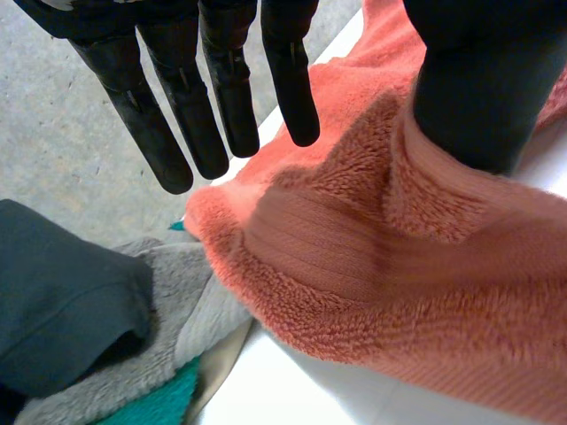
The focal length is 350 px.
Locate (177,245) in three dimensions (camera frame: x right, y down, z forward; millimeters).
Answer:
(-74, 21, 241)

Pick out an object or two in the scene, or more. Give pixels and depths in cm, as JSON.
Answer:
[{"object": "grey fleece", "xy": [168, 346], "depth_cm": 17.6}]

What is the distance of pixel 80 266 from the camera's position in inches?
7.67

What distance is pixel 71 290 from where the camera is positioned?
0.604 feet

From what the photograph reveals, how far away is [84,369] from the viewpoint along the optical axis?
0.172 m

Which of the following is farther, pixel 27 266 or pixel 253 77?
pixel 253 77

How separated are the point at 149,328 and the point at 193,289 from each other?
0.031m

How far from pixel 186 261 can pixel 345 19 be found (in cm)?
67.0

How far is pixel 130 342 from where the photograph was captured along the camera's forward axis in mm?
183

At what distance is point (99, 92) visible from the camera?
0.540 metres

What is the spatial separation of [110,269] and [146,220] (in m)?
0.417

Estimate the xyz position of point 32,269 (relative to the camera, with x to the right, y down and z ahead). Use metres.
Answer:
(-0.138, 0.030, 0.189)

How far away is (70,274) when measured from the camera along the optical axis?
0.190m

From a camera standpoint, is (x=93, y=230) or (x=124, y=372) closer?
(x=124, y=372)

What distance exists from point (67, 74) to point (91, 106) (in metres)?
0.053

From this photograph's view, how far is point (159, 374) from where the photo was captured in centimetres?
17.1

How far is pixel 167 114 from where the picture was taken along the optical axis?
1.912 feet
